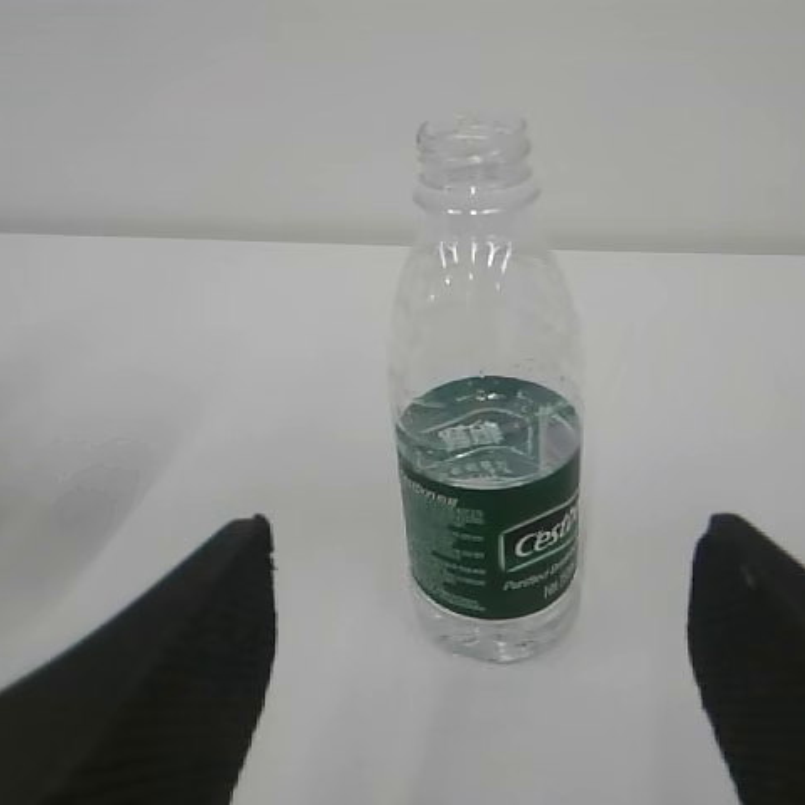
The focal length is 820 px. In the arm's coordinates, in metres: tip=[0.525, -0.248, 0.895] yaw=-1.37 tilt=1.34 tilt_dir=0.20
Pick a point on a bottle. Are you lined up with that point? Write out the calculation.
Bottle: pixel (488, 436)
Where the gripper would land, going straight down: below the image
Offset right in the image ≈ 0.006 m
Offset up in the image ≈ 0.104 m
Image right, in the arm's axes = (cos(yaw), sin(yaw)) = (cos(-1.37), sin(-1.37)) = (0.199, -0.980)
Image up, in the arm's axes = (-sin(yaw), cos(yaw)) = (0.980, 0.199)
Move = offset right × image right + offset up × image up = 0.006 × (0.199, -0.980) + 0.104 × (0.980, 0.199) = (0.103, 0.015) m
Target = tip + move = (0.525, -0.248) + (0.103, 0.015) = (0.628, -0.233) m
Distance to move = √(0.103² + 0.015²) = 0.104 m
Lined up (within 0.02 m)? 0.104 ≥ 0.02, so no
